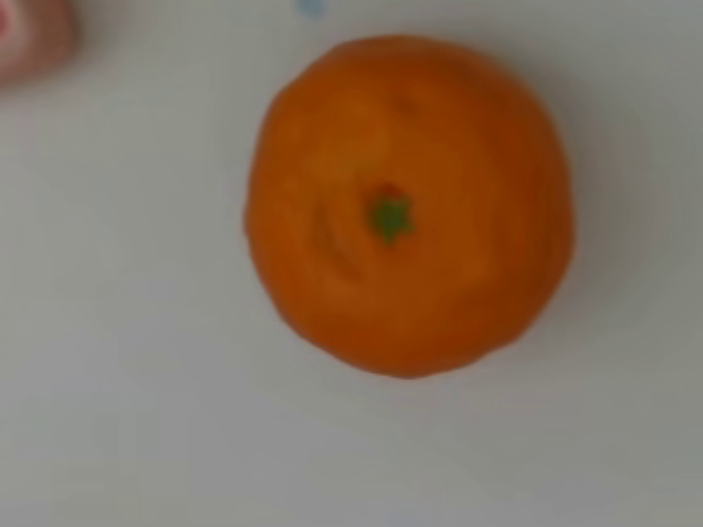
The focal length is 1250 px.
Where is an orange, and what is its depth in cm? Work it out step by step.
Position in the image: (409, 208)
Edge pixels: (409, 38), (409, 376)
Size in the image = 376 - 38 = 338 px
True size ≈ 7.4 cm
Distance = focal length * true size / size in the image = 1250 * 7.4 / 338 = 27.4 cm
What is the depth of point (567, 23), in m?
0.31
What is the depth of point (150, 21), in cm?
31.9
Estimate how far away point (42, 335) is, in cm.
31.5
